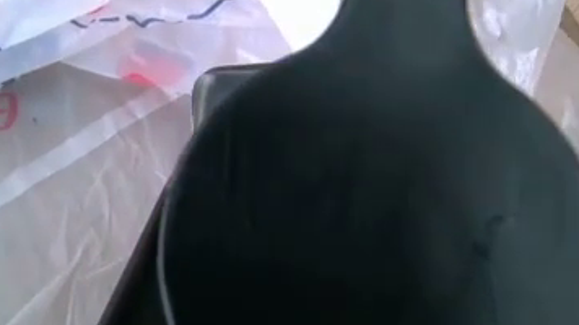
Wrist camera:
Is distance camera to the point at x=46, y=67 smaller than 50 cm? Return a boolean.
true
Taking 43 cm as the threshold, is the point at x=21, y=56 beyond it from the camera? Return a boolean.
false
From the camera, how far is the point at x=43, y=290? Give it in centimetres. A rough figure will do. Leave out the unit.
18
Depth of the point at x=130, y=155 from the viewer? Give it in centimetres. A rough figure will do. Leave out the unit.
20
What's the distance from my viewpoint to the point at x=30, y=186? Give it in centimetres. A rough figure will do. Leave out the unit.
19
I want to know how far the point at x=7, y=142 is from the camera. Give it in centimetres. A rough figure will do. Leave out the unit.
20
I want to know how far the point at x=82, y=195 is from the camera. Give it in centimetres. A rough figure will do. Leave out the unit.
20
